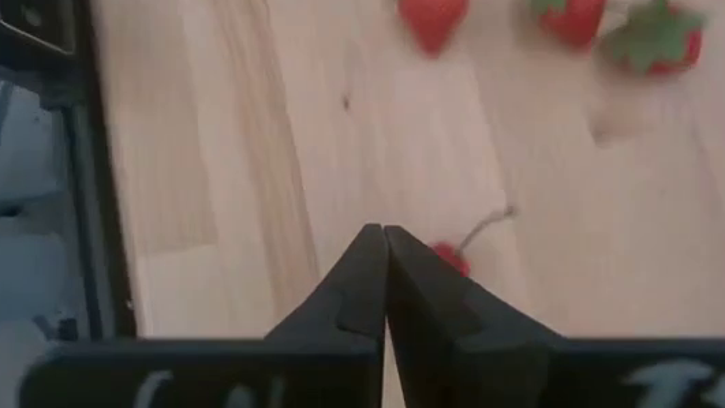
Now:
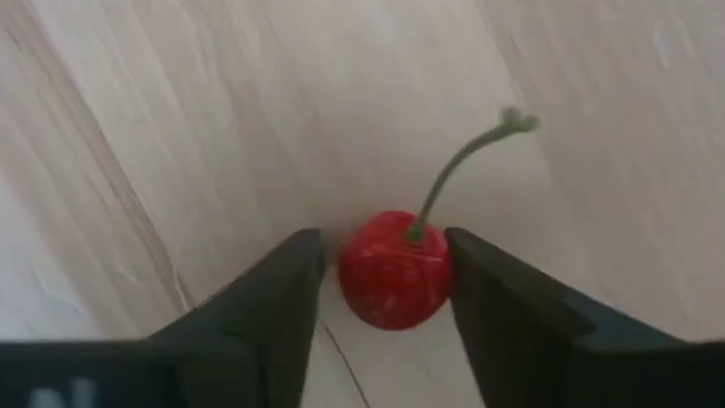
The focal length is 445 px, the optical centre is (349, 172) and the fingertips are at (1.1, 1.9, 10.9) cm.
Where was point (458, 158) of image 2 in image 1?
[478, 223]
